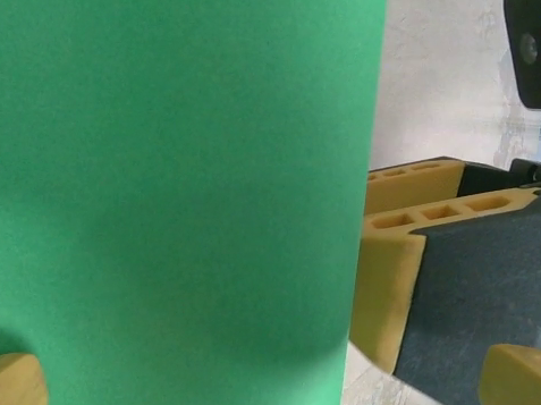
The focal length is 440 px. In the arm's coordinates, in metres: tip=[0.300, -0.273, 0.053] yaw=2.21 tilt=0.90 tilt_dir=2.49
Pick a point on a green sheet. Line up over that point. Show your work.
Green sheet: pixel (145, 163)
Where the gripper would land: (182, 331)
Gap right in the picture ≈ -0.005 m
Gap up in the picture ≈ 0.041 m
Picture right, in the arm's axes = (cos(yaw), sin(yaw)) = (cos(2.21), sin(2.21)) = (-0.597, 0.803)
Picture up, in the arm's axes = (-sin(yaw), cos(yaw)) = (-0.803, -0.597)
Move = gap right × picture right + gap up × picture up = -0.005 × (-0.597, 0.803) + 0.041 × (-0.803, -0.597) = (-0.030, -0.028) m
Goal = tip + move = (0.300, -0.273) + (-0.030, -0.028) = (0.270, -0.301) m
Distance to move = √((-0.030)² + (-0.028)²) = 0.041 m
Lined up before the move (within 0.02 m)? 0.041 ≥ 0.02, so no
